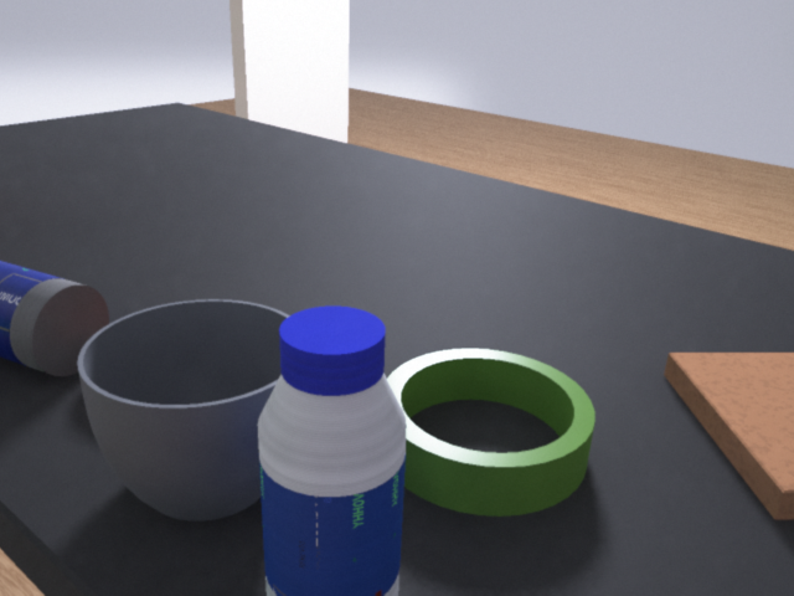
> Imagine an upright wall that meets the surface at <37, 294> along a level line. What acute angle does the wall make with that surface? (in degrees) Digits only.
67
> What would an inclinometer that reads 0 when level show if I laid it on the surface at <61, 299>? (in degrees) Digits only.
89
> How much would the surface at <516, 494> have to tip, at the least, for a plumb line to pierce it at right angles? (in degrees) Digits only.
90
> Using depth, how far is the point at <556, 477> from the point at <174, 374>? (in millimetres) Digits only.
167
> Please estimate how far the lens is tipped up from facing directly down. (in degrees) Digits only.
65
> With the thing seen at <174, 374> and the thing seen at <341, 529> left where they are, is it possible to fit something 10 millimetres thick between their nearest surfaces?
Yes.
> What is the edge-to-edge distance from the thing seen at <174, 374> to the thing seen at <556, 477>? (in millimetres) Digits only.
34
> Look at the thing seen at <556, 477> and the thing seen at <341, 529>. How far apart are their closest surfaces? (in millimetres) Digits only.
37
